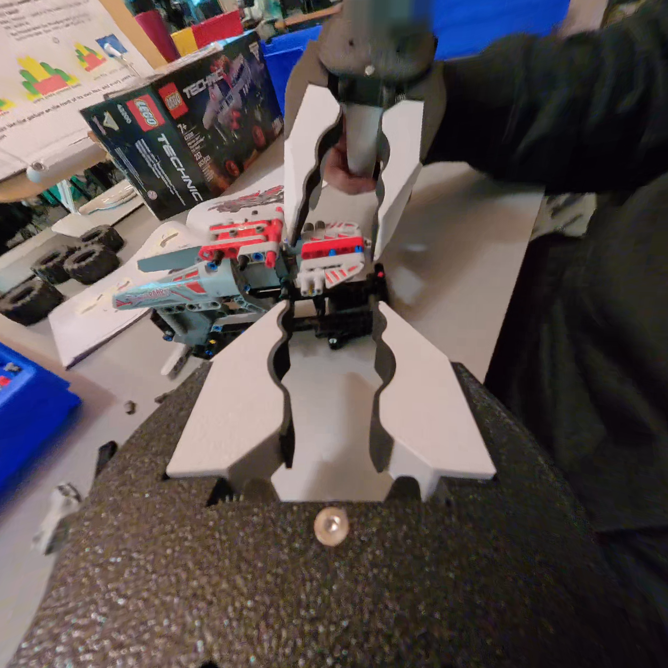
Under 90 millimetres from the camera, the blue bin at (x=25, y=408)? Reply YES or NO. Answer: NO
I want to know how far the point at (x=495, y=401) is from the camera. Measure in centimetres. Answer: 8.0 centimetres
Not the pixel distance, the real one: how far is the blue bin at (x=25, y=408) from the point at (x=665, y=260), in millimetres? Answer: 401 millimetres
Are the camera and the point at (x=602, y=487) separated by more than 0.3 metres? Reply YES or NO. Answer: NO
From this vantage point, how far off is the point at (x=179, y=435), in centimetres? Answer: 7.0 centimetres
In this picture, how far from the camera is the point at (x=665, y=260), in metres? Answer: 0.148 metres
